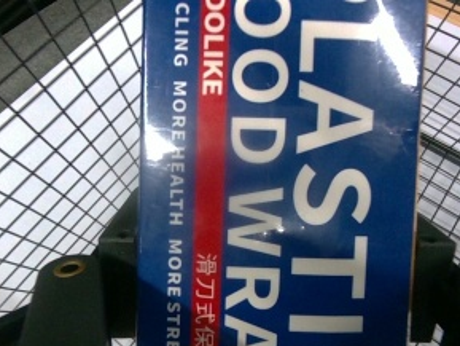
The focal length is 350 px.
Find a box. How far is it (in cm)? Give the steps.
Position in the image: (282, 99)
Opposite edges: (140, 188), (414, 194)
Apparent size = √((414 − 140)² + (194 − 188)²) = 274 px
Physical size ≈ 4.6 cm
Depth = focal length × physical size / apparent size = 350 × 4.6 / 274 = 5.9 cm
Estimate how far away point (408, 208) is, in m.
0.06
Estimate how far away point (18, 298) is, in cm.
22.3
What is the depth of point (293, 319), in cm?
5.7
